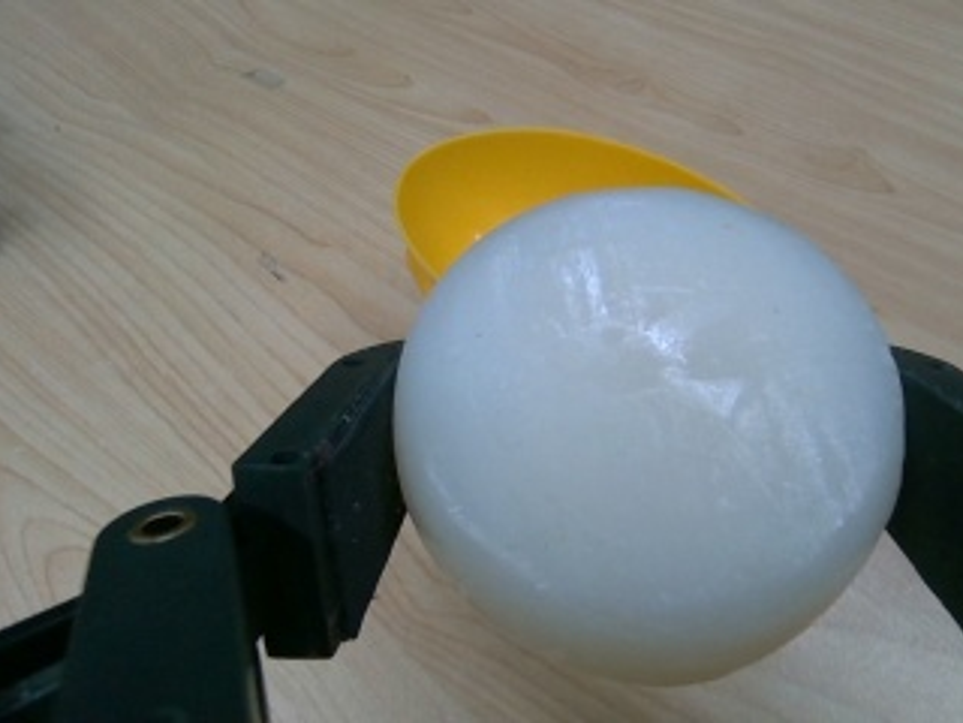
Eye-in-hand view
When adding a border on one side to centre the white ball, which side gets the border, left or right?
[A] left
[B] right
B
Someone directly in front of the camera, looking back at it, wants to face the white ball. Should they turn left or right?
[A] right
[B] left
B
